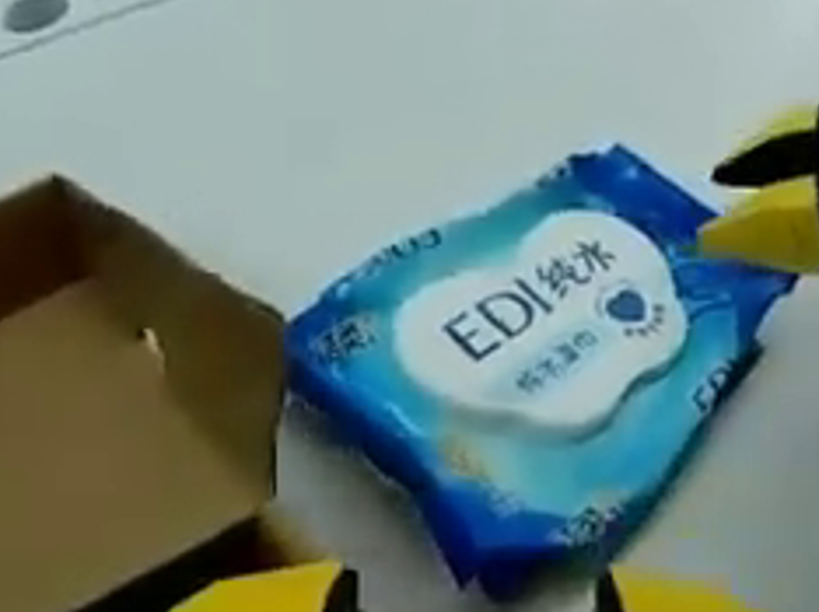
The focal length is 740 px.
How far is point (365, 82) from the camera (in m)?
0.36
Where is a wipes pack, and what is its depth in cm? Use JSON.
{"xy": [530, 344], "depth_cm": 23.4}
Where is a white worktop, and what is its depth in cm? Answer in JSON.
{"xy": [26, 127], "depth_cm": 30.0}
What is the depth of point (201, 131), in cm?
31.9
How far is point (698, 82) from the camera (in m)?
0.42
